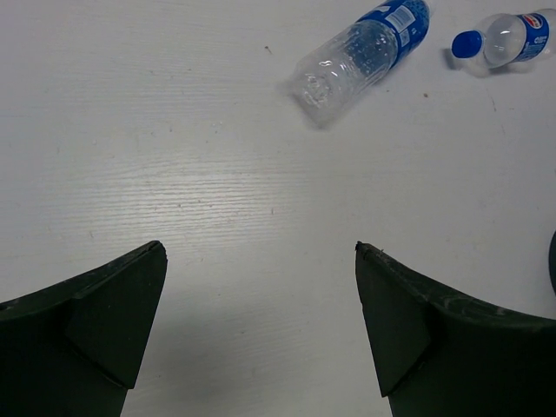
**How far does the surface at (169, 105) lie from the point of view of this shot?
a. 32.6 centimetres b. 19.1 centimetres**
a. 32.6 centimetres

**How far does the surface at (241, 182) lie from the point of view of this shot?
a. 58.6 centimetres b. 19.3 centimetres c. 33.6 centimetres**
c. 33.6 centimetres

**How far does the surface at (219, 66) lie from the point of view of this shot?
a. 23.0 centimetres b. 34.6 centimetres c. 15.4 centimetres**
b. 34.6 centimetres

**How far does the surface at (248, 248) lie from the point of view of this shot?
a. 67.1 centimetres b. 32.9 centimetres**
b. 32.9 centimetres

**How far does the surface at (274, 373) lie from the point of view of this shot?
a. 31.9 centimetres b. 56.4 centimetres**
a. 31.9 centimetres

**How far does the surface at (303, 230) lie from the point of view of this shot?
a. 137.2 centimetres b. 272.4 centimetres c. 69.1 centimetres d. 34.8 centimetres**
d. 34.8 centimetres

